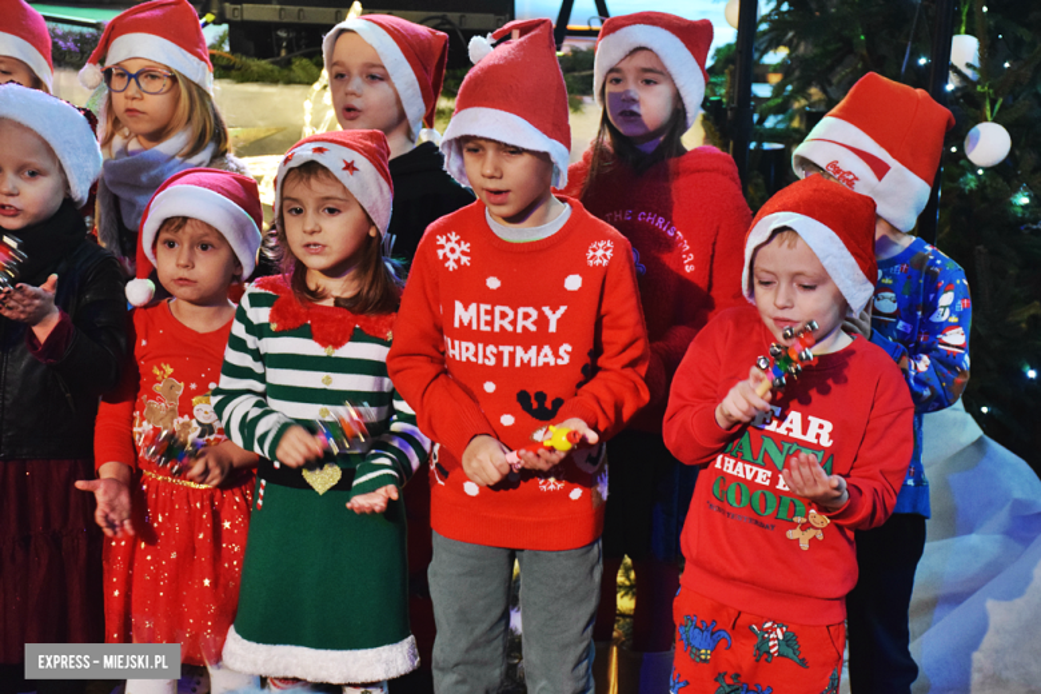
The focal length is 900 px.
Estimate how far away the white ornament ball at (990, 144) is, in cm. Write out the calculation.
Opposite edges: (963, 144), (1010, 144)
Real size ≈ 17.5 cm
Size in pixels = 1010 − 963 = 47 px
Depth = focal length × real size / size in pixels = 900 × 17.5 / 47 = 335.1 cm
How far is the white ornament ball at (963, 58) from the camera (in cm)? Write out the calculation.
Opposite edges: (963, 34), (959, 85)
Real size ≈ 21.8 cm
Size in pixels = √((963 − 959)² + (85 − 34)²) = 51 px
Depth = focal length × real size / size in pixels = 900 × 21.8 / 51 = 384.7 cm
